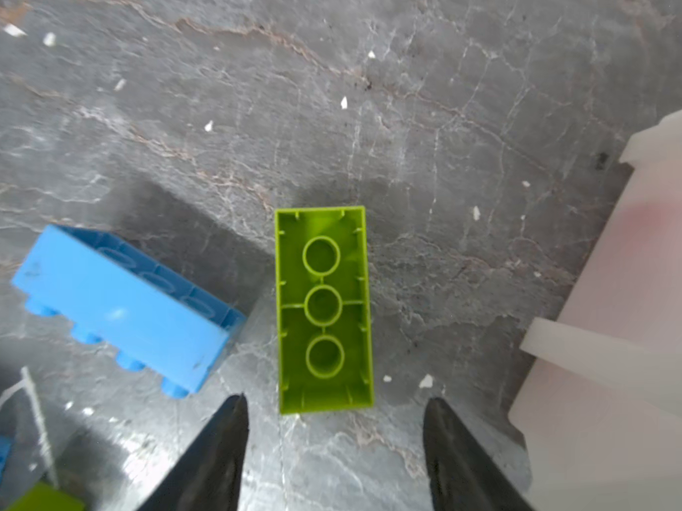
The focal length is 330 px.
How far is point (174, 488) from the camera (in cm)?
6.2
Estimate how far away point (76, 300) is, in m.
0.100
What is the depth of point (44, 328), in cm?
12.7
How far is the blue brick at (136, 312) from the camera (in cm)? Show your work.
Real size ≈ 6.4 cm
Opposite edges: (31, 248), (216, 361)
Apparent size = √((216 - 31)² + (361 - 248)²) = 217 px
Depth = focal length × real size / apparent size = 330 × 6.4 / 217 = 9.7 cm
